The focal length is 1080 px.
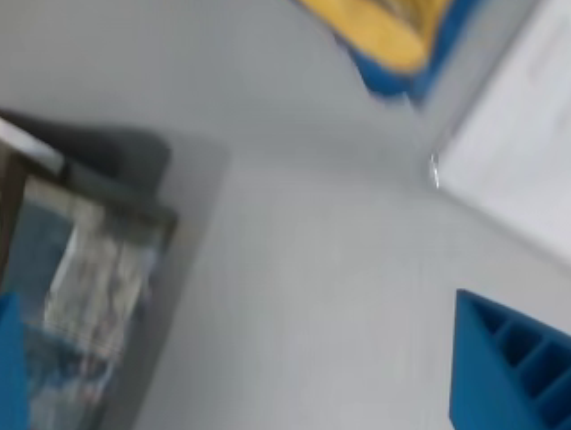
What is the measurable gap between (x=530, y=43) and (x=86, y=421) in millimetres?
171

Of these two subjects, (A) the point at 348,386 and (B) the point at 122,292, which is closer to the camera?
(B) the point at 122,292

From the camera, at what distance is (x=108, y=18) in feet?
1.037

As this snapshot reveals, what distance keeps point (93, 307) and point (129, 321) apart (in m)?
0.011

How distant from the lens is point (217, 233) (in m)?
0.338

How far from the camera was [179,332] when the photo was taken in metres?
0.349

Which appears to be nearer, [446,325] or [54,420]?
[54,420]

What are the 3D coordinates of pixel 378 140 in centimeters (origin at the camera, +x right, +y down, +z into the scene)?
(2.8, -2.2, 33.1)

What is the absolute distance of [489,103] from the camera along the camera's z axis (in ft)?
1.075

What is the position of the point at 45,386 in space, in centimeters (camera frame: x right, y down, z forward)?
(-7.1, 5.0, 31.3)

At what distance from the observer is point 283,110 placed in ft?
1.071

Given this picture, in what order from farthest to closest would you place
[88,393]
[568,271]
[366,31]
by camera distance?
1. [568,271]
2. [88,393]
3. [366,31]

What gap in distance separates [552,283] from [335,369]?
74mm

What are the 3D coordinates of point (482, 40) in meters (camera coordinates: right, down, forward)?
(0.057, -0.050, 0.322)

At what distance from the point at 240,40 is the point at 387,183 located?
0.062 metres

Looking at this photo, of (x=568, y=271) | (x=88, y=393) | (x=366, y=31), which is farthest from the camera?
(x=568, y=271)

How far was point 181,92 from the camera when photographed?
324 millimetres

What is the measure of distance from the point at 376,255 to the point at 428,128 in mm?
43

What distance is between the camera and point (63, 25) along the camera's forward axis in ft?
1.037

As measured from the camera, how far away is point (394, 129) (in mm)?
330

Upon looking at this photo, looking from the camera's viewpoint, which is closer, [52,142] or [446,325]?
[52,142]

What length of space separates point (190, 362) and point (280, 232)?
0.054 m

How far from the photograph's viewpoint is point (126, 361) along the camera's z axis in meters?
0.351
